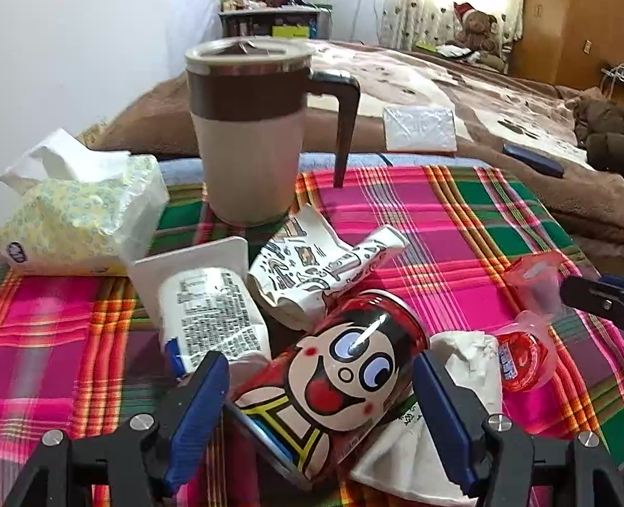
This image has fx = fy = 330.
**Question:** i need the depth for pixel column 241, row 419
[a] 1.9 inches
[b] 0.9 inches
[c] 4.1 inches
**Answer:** c

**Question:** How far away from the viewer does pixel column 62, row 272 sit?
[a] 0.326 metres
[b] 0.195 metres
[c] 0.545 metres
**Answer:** b

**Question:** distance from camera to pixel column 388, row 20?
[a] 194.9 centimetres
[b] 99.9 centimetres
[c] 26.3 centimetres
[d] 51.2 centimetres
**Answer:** a

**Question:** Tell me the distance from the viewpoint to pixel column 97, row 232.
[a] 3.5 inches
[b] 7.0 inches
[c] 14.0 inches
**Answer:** b

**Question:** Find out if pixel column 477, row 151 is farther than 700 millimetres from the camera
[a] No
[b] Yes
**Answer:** a

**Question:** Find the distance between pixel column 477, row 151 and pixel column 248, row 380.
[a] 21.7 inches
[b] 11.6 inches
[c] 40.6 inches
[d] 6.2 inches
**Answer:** a

